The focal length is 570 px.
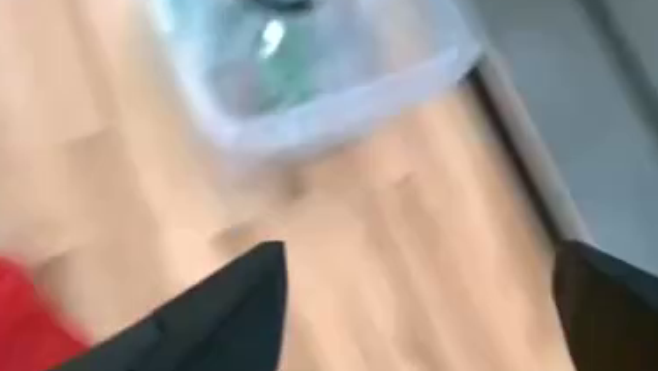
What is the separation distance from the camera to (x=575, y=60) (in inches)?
60.27

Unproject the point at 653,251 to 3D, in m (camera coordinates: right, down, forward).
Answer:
(0.851, 0.173, 1.426)

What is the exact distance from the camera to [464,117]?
53.6cm

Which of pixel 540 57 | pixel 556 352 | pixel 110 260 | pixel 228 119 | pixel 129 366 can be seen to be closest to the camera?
pixel 129 366

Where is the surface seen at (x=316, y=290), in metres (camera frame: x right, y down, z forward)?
(-0.009, 0.084, 0.458)

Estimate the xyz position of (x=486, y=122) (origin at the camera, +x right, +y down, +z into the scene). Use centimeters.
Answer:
(15.3, -6.1, 54.0)

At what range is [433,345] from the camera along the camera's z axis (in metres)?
0.47

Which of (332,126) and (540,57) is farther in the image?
(540,57)

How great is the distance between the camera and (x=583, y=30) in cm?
156.9

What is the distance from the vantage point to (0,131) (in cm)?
44.0

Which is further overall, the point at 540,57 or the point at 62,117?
the point at 540,57

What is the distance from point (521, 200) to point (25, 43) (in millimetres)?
444

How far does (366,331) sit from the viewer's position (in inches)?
18.00

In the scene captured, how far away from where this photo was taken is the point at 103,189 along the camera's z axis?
44.4 cm

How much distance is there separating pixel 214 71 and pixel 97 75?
0.19m

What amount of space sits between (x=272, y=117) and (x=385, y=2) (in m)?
0.12

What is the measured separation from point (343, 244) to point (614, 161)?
4.125 feet

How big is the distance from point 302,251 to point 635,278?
0.39 m

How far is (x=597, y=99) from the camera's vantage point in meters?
1.51

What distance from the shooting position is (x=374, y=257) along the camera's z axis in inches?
18.77

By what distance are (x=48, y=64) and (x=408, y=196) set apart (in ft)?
1.03

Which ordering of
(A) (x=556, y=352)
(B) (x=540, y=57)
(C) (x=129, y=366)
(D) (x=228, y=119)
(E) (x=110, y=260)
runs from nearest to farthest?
1. (C) (x=129, y=366)
2. (D) (x=228, y=119)
3. (E) (x=110, y=260)
4. (A) (x=556, y=352)
5. (B) (x=540, y=57)

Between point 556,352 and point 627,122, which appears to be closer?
point 556,352
